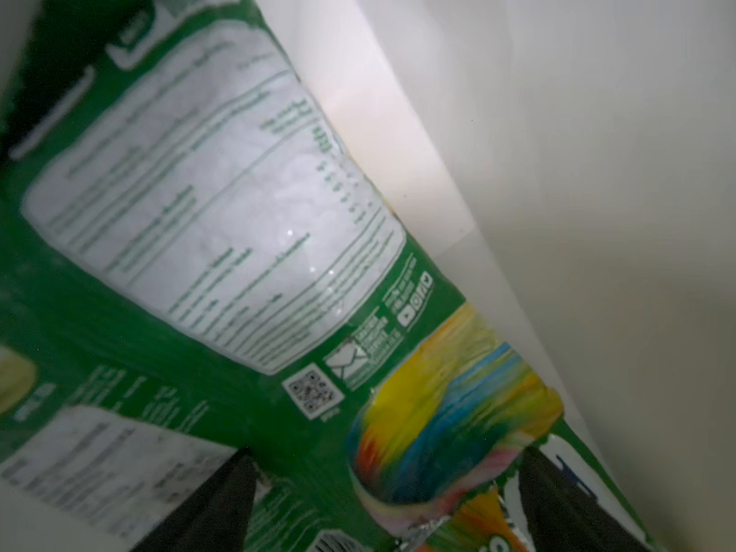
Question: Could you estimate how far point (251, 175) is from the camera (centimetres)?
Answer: About 6.9 centimetres.

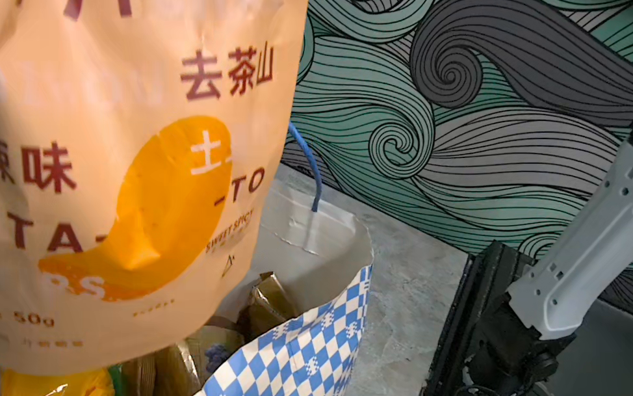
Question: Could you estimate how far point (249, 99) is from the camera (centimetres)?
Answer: About 18.8 centimetres.

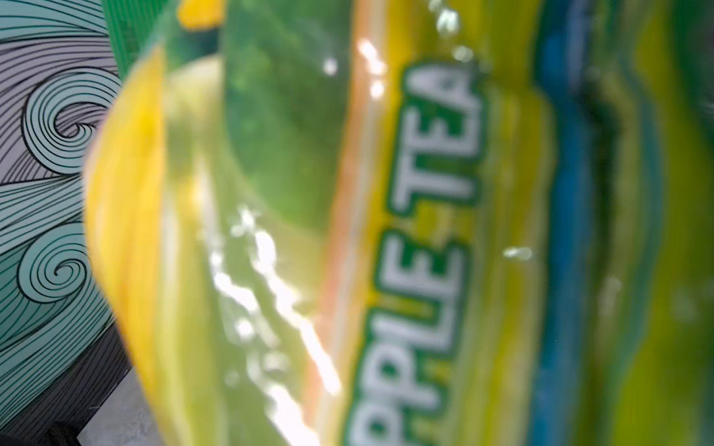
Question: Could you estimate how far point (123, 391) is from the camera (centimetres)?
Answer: About 67.2 centimetres.

